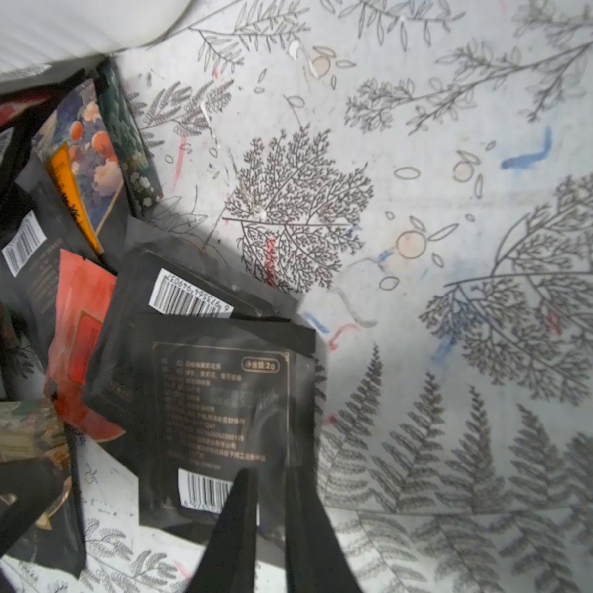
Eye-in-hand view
the 3d offset from hand to the barcode at [29, 237] in hand frame
0.121 metres left, then 0.038 metres up, then 0.096 metres forward
